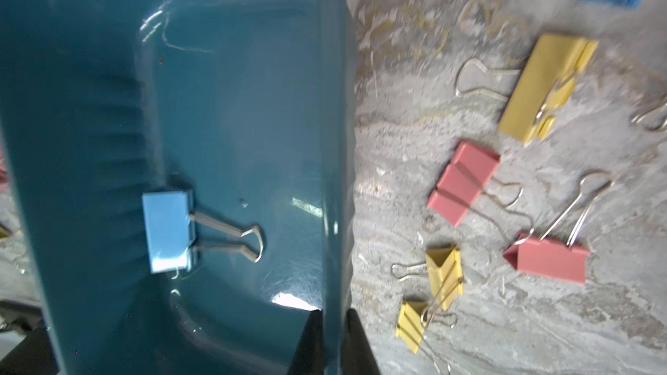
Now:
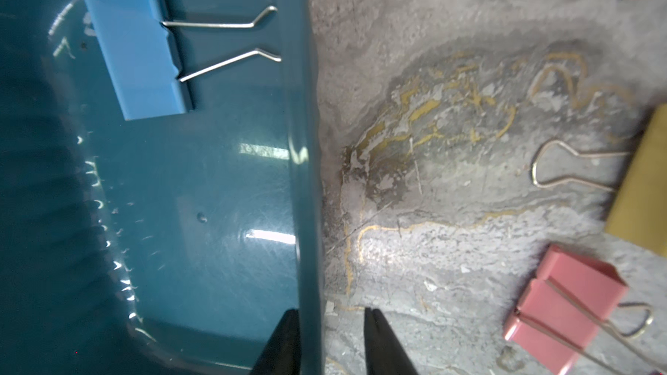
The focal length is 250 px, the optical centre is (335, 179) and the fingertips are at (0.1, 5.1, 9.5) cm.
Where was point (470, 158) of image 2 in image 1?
[414, 71]
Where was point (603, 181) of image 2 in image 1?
[502, 93]
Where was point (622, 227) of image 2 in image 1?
[507, 125]
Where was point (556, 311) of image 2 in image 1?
[461, 186]
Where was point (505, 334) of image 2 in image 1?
[428, 205]
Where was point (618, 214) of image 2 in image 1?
[506, 116]
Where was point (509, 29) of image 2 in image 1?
out of view
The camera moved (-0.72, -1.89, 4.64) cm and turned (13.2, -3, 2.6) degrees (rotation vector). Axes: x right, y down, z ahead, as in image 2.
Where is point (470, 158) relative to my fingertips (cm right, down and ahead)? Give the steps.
Same point in image 1: (414, 71)
Lens distortion: small
With the camera's turn undone = (414, 71) rotated by (-13.2, 3, -2.6) degrees = (419, 129)
Shift in x = 419 - 470 = -51 px
Pixels from centre = 419 - 335 = 84 px
Depth = (focal length * move right - pixels from centre * move ahead) / shift = (250 * (-0.72) - 84 * 4.64) / (-51) = (-180 - 389.76) / (-51) = -569.76 / (-51) = 11.2 cm
Right of the camera = (x - centre x) * depth / focal length = (470 - 335) * 11.2 / 250 = 6.0 cm
Down from the camera = (y - centre y) * depth / focal length = (158 - 179) * 11.2 / 250 = -0.9 cm
From the fingertips = (right, down, depth) - fingertips = (6.0, -0.9, 11.2) - (0.1, 5.1, 9.5) = (5.9, -6.0, 1.7) cm
Between the fingers? no
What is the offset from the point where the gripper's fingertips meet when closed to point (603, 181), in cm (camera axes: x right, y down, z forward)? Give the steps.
Same point in image 1: (502, 93)
Lens distortion: small
With the camera's turn undone = (502, 93) rotated by (-13.2, 3, -2.6) degrees = (509, 144)
Shift in x = 509 - 603 = -94 px
Pixels from centre = 509 - 335 = 174 px
Depth = (focal length * move right - pixels from centre * move ahead) / shift = (250 * (-0.72) - 174 * 4.64) / (-94) = (-180 - 807.36) / (-94) = -987.36 / (-94) = 10.5 cm
Right of the camera = (x - centre x) * depth / focal length = (603 - 335) * 10.5 / 250 = 11.3 cm
Down from the camera = (y - centre y) * depth / focal length = (181 - 179) * 10.5 / 250 = 0.1 cm
From the fingertips = (right, down, depth) - fingertips = (11.3, 0.1, 10.5) - (0.1, 5.1, 9.5) = (11.2, -5.0, 1.0) cm
Between the fingers? no
